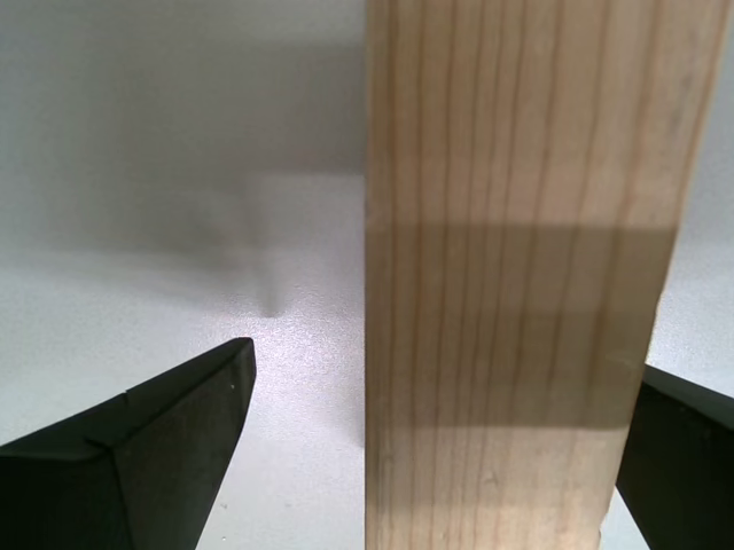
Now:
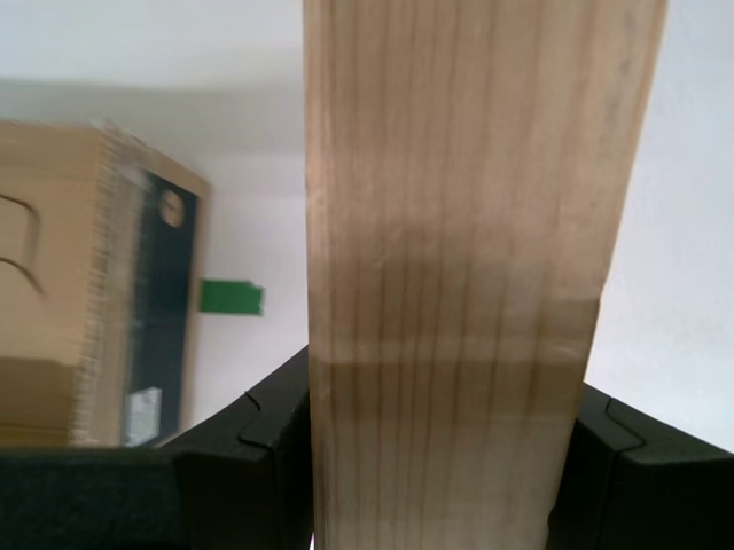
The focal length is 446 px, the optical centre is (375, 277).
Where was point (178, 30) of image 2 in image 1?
out of view
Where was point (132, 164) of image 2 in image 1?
out of view
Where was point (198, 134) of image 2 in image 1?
out of view
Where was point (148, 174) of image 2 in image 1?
out of view
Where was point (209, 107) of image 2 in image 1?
out of view
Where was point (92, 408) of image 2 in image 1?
out of view
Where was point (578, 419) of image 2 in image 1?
on the gripper
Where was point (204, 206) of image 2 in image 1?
out of view
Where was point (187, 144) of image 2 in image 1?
out of view
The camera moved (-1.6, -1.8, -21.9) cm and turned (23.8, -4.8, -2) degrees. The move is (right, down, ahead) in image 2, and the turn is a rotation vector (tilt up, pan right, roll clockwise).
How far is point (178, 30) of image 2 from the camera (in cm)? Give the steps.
Match in image 1: out of view, so can't triangulate
Depth by eye ≈ 35.5 cm
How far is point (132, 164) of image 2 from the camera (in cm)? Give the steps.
Match in image 1: out of view, so can't triangulate
Depth by eye ≈ 23.4 cm
